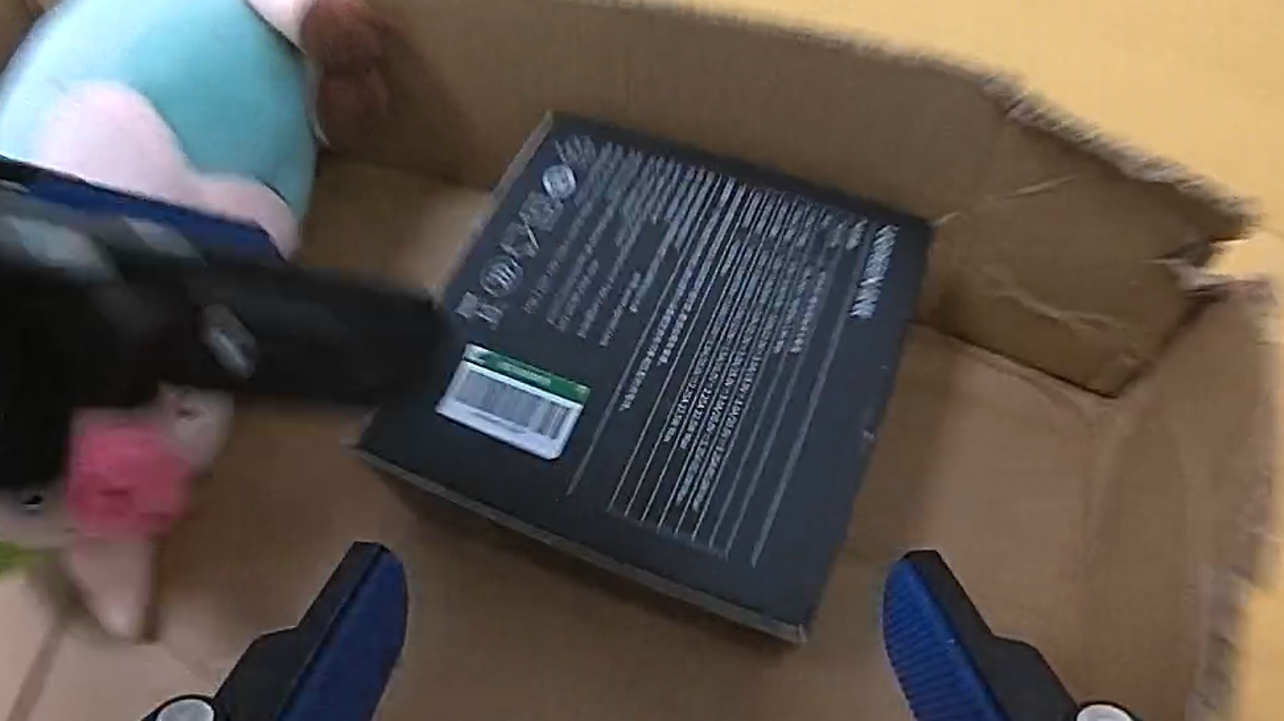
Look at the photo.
Prompt: Edge to edge, how wide is the black product box @ (661, 390), in cm? Roughly is fine.
Response: 11

Prompt: What's the depth of the black product box @ (661, 390) in this frame, in cm? Roughly is fine.
Response: 18

